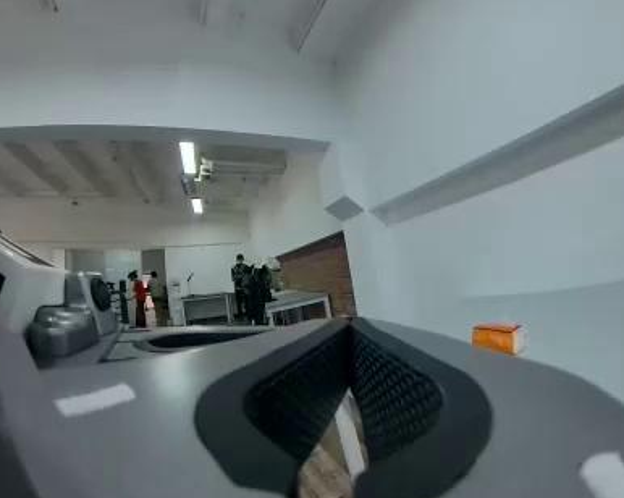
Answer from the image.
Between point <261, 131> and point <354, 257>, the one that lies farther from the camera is point <354, 257>.
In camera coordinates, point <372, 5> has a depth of 746mm.
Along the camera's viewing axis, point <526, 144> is 437mm out.
